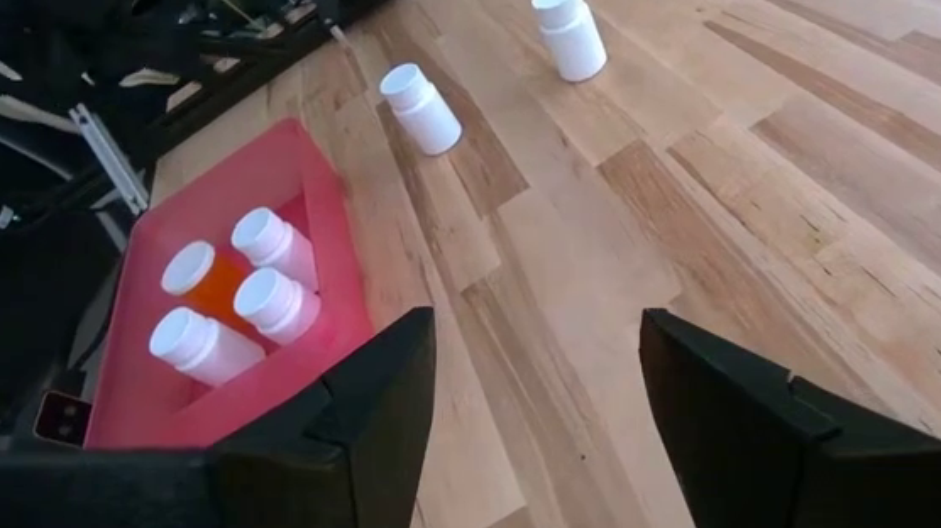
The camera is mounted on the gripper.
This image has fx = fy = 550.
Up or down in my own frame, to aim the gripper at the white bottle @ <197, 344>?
down
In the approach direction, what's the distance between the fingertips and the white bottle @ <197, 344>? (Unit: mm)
~221 mm
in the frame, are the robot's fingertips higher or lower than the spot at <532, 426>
higher
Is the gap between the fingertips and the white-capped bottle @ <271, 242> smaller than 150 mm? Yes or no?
no
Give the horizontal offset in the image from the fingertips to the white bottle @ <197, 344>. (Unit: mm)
left 207 mm
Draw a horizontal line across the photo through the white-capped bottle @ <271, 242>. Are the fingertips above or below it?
below
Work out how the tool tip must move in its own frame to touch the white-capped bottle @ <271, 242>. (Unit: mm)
left 169 mm, down 90 mm, forward 274 mm
